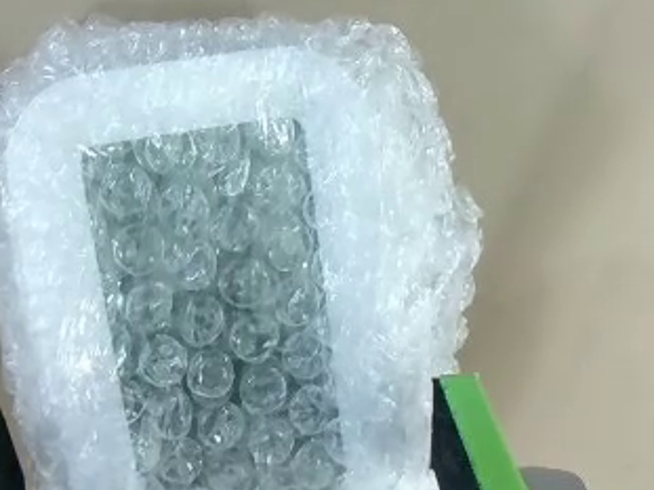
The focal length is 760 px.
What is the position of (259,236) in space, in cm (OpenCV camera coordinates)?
(-1.2, -0.1, 13.3)

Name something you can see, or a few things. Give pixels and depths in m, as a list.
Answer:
- wrapped clock (217,373): 0.136 m

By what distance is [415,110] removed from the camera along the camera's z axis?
0.133 m

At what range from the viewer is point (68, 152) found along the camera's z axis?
0.397 ft

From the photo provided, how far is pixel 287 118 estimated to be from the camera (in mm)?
128

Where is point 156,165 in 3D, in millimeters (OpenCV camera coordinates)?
(-28, -13, 125)

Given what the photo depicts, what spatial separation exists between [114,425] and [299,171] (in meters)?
0.056

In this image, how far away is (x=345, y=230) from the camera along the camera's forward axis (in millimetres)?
134

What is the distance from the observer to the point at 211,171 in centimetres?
12.8

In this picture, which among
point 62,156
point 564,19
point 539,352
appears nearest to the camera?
point 62,156

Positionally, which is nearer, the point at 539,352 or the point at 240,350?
the point at 240,350

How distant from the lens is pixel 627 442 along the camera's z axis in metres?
0.243

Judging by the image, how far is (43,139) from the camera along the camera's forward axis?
0.393 feet

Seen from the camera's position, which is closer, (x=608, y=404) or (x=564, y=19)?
(x=564, y=19)

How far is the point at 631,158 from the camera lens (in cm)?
20.6

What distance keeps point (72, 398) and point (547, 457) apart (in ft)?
0.539

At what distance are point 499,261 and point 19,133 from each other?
135 mm

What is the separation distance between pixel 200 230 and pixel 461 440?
5.6cm
